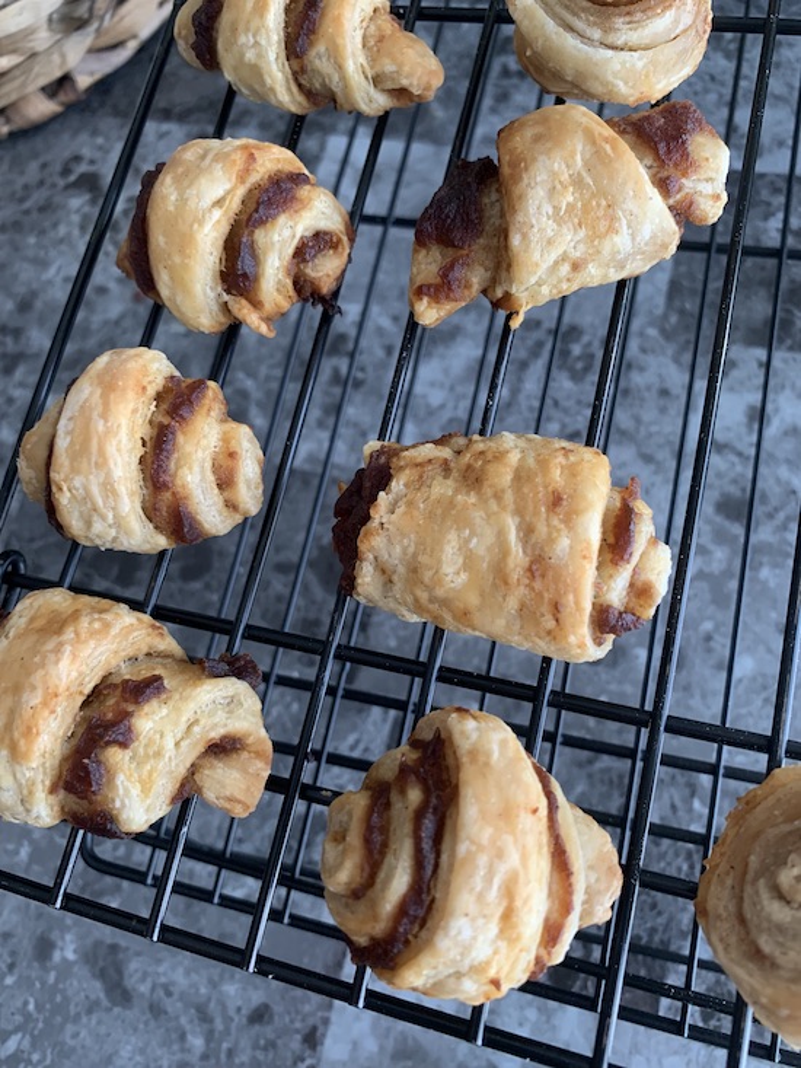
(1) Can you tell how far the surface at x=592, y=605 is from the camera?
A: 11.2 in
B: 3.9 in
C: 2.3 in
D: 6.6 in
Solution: A
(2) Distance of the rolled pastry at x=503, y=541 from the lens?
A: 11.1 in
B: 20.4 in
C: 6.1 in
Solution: A
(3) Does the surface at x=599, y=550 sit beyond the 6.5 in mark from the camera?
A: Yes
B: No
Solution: A
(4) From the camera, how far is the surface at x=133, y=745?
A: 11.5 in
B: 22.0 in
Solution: A
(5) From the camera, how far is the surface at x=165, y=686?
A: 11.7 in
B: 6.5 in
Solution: A
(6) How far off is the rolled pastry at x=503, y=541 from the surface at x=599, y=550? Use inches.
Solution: 0.7 in
